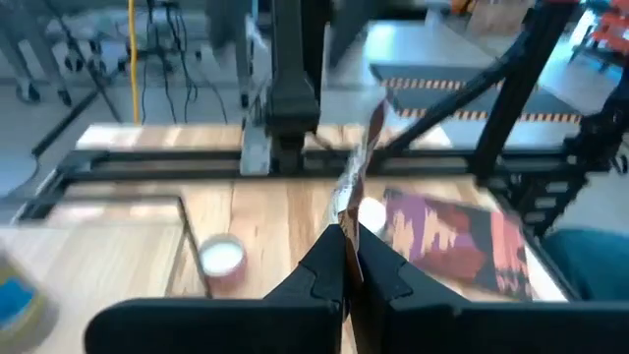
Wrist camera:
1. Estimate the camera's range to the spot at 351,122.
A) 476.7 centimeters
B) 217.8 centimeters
B) 217.8 centimeters
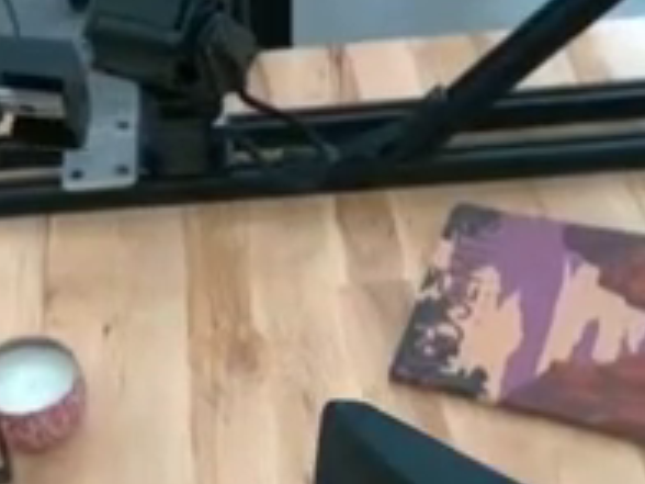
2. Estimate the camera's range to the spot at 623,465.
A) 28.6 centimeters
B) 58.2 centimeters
B) 58.2 centimeters
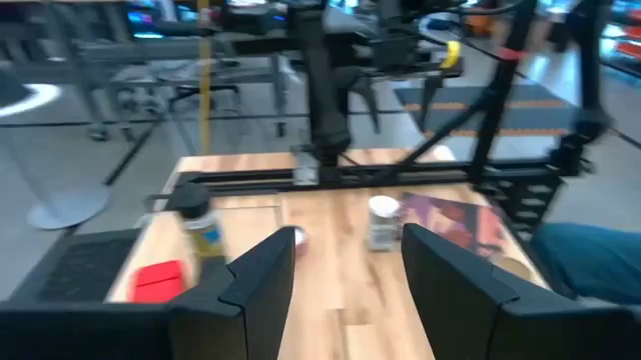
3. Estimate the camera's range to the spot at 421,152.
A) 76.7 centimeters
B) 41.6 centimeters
A) 76.7 centimeters
